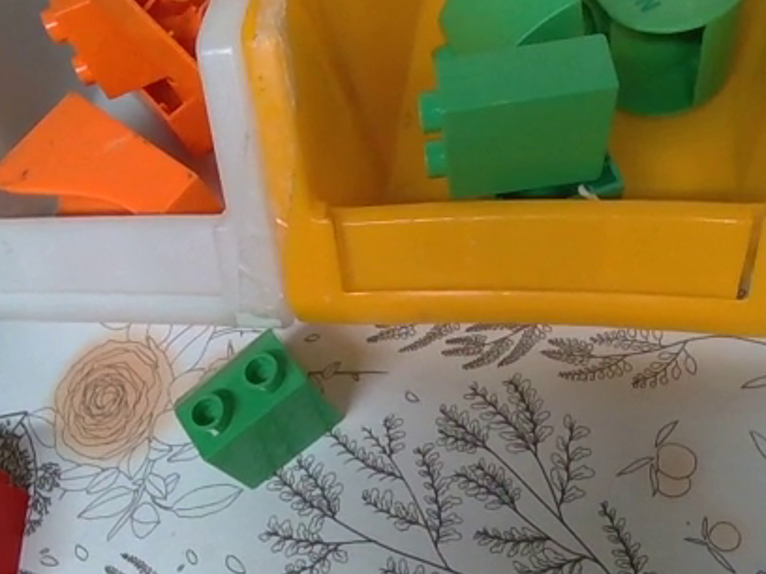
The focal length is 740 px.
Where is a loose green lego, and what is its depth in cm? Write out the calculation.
Pixel: (258, 406)
Edge pixels: (203, 457), (305, 374)
Size in pixels = sqrt((305 - 203)**2 + (457 - 374)**2) = 132 px
Actual size ~ 3.1 cm
Distance from the camera = focal length * actual size / size in pixels = 740 * 3.1 / 132 = 17.4 cm
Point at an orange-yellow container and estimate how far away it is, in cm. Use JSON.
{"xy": [545, 250], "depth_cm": 16.2}
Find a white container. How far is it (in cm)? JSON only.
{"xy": [57, 250], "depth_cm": 19.4}
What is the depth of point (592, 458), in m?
0.182
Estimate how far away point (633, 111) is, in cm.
20.6
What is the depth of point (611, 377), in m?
0.188
